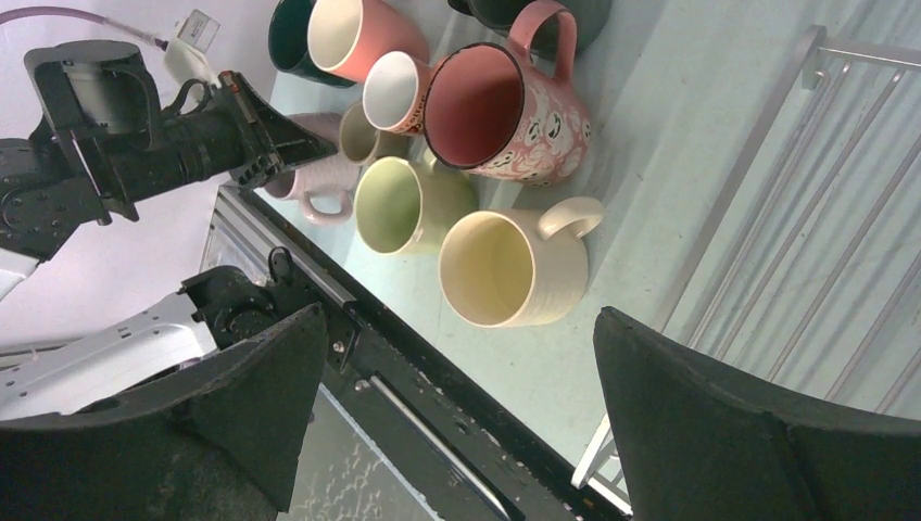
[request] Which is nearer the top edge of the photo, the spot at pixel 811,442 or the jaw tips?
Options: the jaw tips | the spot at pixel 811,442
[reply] the jaw tips
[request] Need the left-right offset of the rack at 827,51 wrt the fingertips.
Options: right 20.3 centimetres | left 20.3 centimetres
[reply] right 20.3 centimetres
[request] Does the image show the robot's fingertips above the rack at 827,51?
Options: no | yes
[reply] no
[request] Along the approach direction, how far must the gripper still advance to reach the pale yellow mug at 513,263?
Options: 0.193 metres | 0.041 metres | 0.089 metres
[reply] 0.193 metres
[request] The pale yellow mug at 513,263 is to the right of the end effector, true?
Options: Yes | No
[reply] Yes
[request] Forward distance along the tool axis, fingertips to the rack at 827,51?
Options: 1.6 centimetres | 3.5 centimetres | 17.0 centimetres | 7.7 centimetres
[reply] 17.0 centimetres
